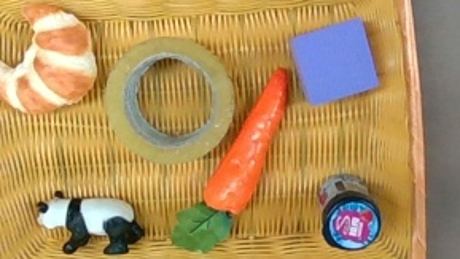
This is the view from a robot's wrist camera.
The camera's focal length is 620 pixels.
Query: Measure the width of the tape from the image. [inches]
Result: Approximately 4.4 inches.
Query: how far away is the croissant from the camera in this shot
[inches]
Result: The croissant sits about 21.0 inches away.
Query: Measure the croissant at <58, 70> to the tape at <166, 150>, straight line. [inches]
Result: I get 4.6 inches.
